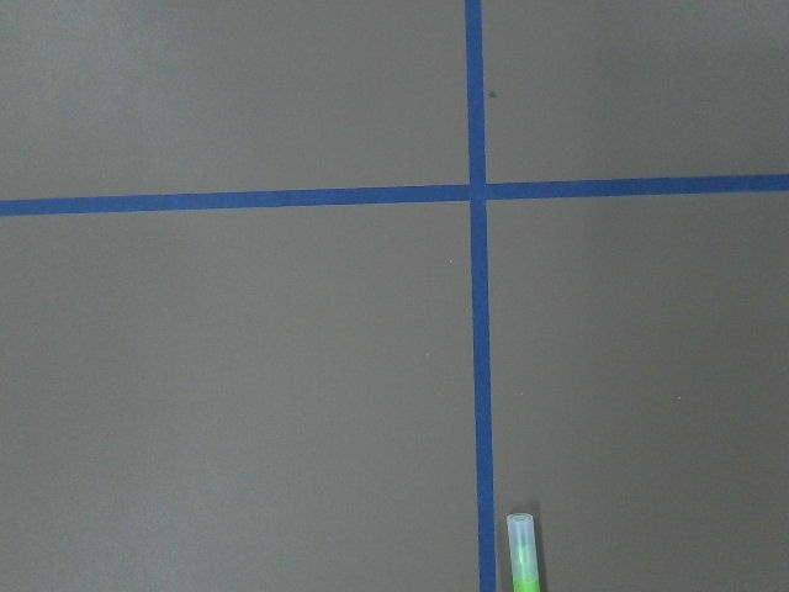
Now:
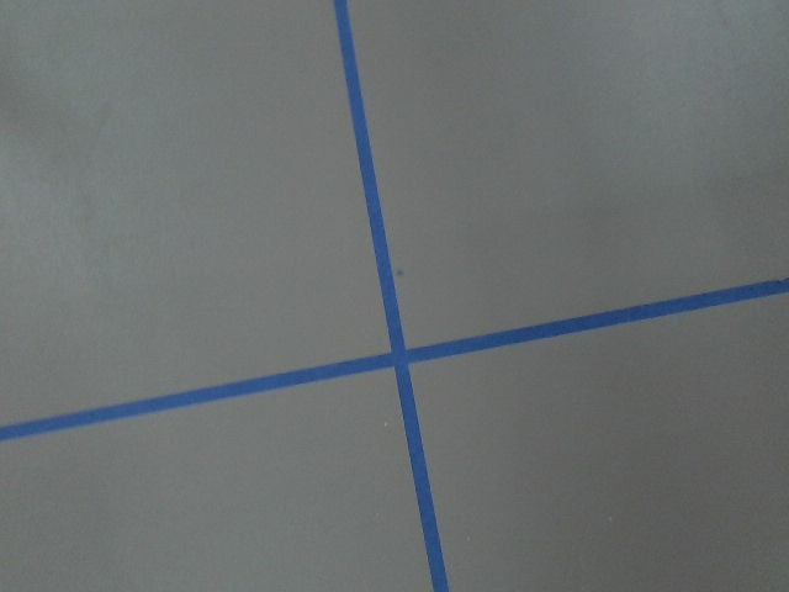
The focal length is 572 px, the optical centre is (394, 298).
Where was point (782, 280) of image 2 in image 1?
out of view
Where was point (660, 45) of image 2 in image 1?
out of view
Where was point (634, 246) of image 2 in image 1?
out of view
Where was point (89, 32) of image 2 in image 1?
out of view
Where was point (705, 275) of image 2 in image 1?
out of view
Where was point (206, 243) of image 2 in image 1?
out of view
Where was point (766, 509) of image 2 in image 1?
out of view
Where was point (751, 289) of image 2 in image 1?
out of view
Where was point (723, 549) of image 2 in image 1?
out of view
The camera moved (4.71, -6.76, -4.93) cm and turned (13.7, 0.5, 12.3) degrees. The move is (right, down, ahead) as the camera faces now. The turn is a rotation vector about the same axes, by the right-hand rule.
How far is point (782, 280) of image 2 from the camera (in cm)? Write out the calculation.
Same point in image 1: out of view, so can't triangulate
Depth ~ 41.3 cm
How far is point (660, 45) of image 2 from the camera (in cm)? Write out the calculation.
Same point in image 1: out of view, so can't triangulate
Depth ~ 46.0 cm
